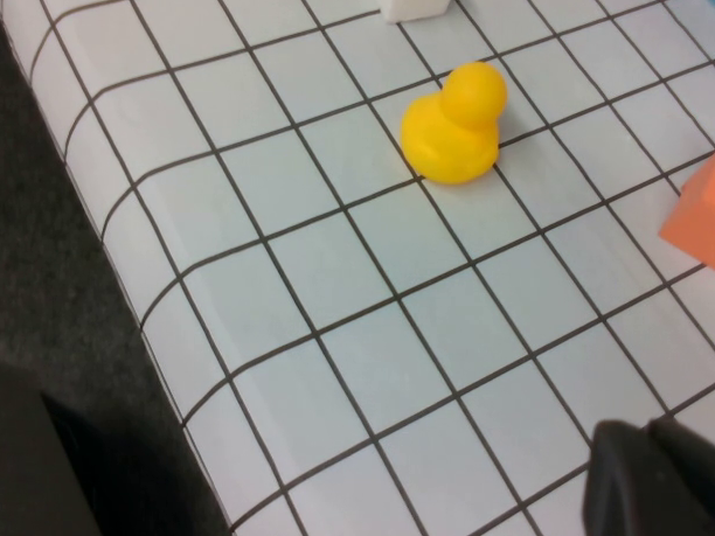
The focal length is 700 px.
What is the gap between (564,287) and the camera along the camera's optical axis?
393mm

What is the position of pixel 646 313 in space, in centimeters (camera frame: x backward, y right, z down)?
(-39.6, 16.0, 2.5)

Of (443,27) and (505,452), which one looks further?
(443,27)

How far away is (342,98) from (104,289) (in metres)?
0.891

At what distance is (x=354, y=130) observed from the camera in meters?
0.410

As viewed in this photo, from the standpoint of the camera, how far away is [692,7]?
1.689 feet

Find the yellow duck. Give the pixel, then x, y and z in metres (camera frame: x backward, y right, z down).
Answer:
(456, 127), at (-0.381, 0.053, -0.075)

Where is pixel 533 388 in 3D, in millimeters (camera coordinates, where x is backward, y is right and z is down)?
(-363, 90, 62)

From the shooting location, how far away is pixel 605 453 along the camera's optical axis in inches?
4.12

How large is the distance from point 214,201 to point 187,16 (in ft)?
0.410

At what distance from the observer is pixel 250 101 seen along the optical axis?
40.4cm

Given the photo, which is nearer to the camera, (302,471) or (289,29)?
(302,471)

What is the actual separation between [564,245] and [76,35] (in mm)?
299

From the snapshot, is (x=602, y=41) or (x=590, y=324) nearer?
(x=590, y=324)

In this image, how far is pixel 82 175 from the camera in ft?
1.253

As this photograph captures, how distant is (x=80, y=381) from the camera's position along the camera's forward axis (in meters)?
1.131

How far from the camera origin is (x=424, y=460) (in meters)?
0.335

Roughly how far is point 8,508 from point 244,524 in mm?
624
